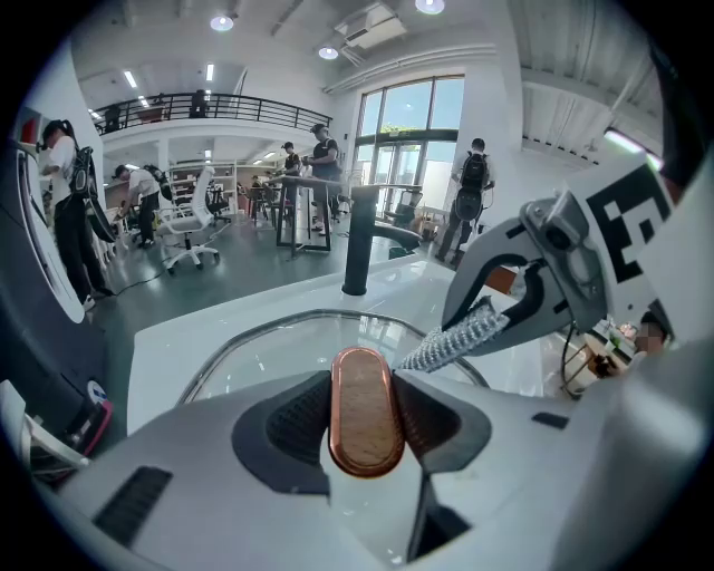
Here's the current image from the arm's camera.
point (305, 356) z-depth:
17.8 cm
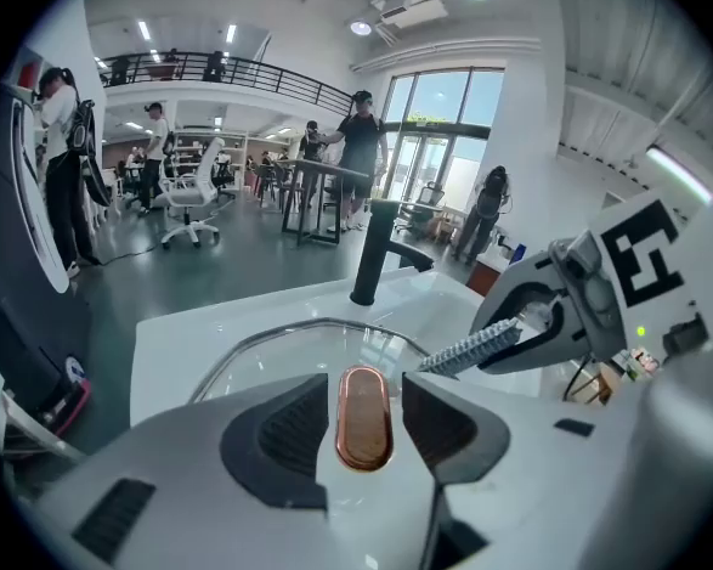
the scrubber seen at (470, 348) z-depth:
11.4 cm
